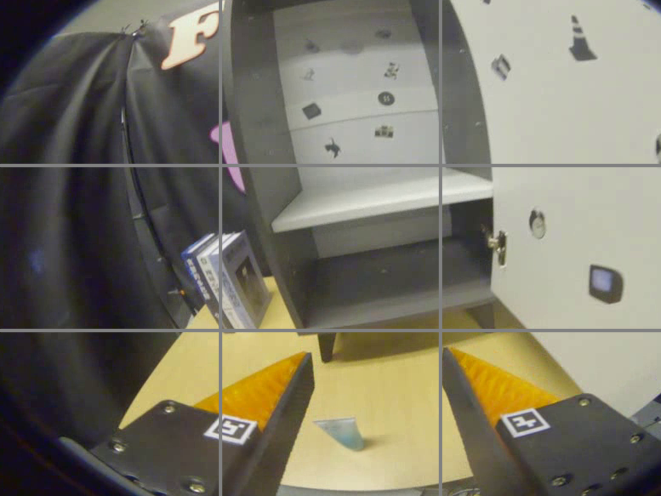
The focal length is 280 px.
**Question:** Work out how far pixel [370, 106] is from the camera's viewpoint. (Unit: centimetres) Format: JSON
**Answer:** {"value_cm": 58.0}

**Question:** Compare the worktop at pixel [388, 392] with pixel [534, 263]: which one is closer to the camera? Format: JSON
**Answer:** {"value": "pixel [534, 263]"}

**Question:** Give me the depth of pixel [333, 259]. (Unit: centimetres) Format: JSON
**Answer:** {"value_cm": 73.8}

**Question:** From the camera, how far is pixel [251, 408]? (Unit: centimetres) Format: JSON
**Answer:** {"value_cm": 8.8}

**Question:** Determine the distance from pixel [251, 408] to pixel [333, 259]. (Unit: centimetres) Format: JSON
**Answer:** {"value_cm": 65.2}

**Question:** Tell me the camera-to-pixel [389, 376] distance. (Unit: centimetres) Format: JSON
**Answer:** {"value_cm": 47.3}

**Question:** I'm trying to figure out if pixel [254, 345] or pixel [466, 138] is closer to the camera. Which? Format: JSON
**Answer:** {"value": "pixel [466, 138]"}

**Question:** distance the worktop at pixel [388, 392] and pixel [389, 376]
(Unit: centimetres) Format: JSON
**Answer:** {"value_cm": 4.1}

